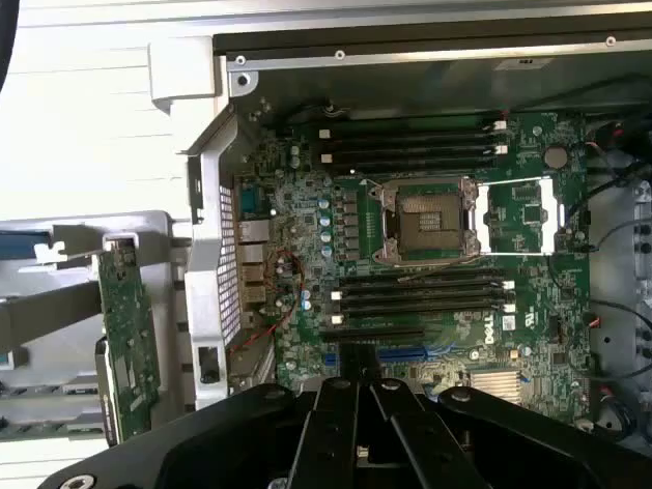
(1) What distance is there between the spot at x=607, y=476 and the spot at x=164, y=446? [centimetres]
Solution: 8.6 centimetres
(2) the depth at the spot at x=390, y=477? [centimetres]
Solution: 7.8 centimetres
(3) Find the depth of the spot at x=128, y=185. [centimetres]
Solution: 37.8 centimetres
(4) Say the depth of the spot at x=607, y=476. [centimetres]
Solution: 7.4 centimetres
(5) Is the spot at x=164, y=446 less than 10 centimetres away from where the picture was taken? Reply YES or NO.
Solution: YES
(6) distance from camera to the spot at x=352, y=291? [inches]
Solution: 13.9 inches
